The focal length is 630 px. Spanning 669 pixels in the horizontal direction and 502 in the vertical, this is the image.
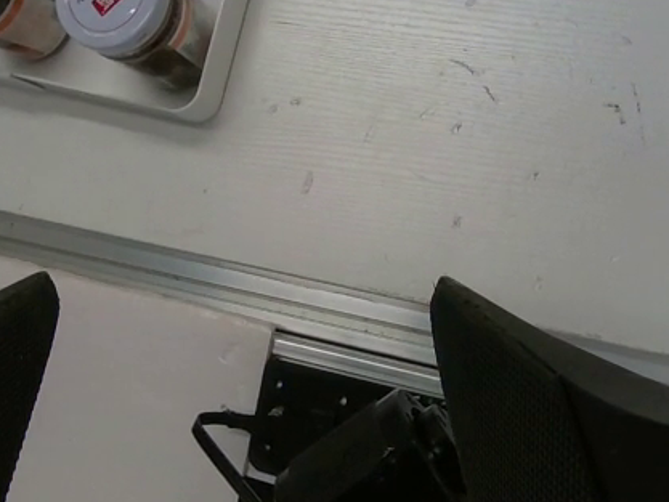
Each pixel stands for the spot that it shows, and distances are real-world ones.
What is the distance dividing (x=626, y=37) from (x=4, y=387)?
36.2cm

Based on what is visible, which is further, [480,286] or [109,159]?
[109,159]

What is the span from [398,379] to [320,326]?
2.21 inches

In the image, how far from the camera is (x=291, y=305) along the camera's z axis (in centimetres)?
39.5

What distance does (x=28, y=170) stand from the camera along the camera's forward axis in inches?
16.71

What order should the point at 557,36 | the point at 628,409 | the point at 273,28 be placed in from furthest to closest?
the point at 273,28 > the point at 557,36 > the point at 628,409

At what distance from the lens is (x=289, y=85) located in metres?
0.392

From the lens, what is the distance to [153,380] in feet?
1.325

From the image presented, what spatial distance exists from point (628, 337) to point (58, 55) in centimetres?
40.0

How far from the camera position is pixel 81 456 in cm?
41.3

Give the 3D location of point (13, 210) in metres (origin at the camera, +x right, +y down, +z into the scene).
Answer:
(-0.229, -0.028, 0.427)

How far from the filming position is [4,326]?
0.376 feet

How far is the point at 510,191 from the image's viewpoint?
37.0 cm

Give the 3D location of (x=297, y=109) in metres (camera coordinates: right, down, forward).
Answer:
(-0.023, -0.089, 0.391)

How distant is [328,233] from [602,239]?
15.4cm

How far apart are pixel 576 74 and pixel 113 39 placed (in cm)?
25.6

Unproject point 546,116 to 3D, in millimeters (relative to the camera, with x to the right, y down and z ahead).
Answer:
(120, -77, 367)

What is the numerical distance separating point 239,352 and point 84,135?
0.605ft

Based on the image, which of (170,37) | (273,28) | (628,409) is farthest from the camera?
(273,28)

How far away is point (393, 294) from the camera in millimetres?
382

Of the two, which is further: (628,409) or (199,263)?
(199,263)

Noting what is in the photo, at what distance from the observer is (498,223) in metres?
0.372
